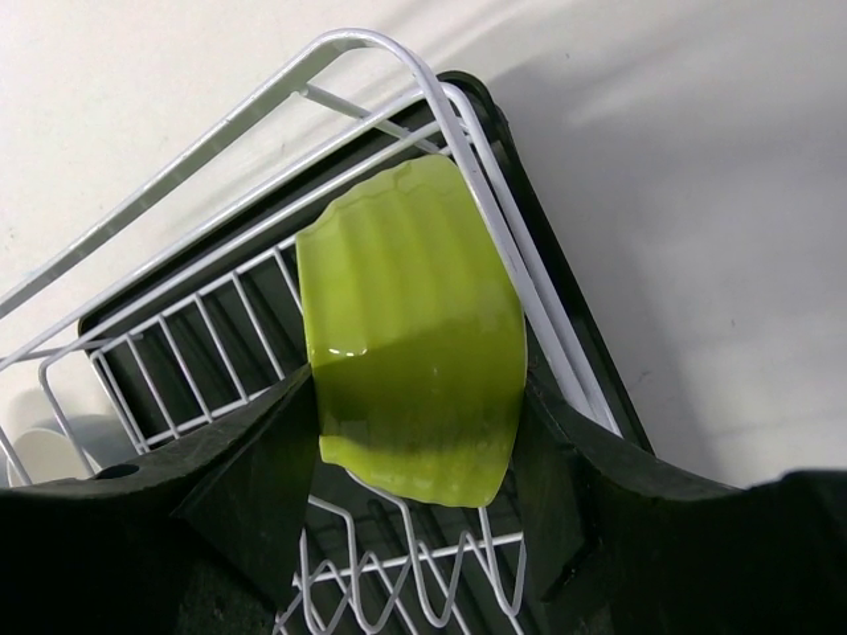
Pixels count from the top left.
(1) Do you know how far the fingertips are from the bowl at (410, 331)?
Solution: 2.9 centimeters
